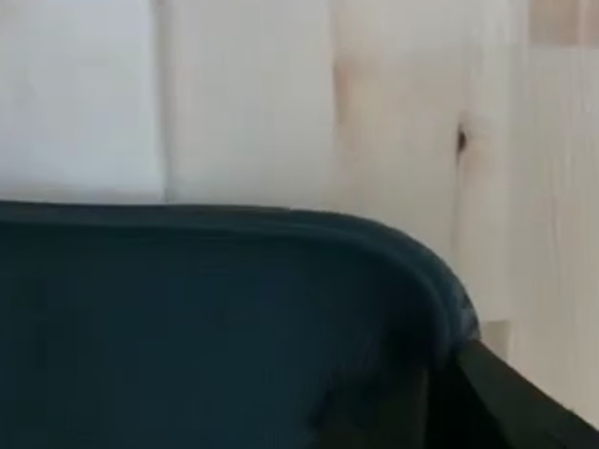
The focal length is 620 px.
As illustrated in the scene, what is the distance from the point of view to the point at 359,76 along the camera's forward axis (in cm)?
15.8

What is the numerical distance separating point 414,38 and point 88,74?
0.08 meters

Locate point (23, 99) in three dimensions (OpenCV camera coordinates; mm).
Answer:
(-65, -30, 160)

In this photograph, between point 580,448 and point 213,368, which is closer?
point 580,448

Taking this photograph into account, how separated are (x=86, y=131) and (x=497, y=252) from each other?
0.358ft

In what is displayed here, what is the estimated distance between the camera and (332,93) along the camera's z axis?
0.520 feet

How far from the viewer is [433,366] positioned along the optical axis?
90 millimetres

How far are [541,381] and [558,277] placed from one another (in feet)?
0.10

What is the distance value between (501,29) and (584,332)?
0.09 metres

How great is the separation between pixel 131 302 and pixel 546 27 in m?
0.13

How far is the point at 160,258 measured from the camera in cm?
15.7

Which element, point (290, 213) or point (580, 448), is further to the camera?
point (290, 213)

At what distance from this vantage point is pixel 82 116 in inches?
6.29

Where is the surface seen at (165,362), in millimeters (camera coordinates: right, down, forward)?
(-33, 35, 158)

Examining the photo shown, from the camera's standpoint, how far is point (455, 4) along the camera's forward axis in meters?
0.16

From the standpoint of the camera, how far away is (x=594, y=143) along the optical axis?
15.9cm

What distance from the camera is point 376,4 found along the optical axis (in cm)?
15.7

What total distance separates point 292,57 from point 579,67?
75mm

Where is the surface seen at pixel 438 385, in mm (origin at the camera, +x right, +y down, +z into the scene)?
(20, 23, 86)

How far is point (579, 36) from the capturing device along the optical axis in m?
0.16

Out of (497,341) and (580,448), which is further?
(497,341)
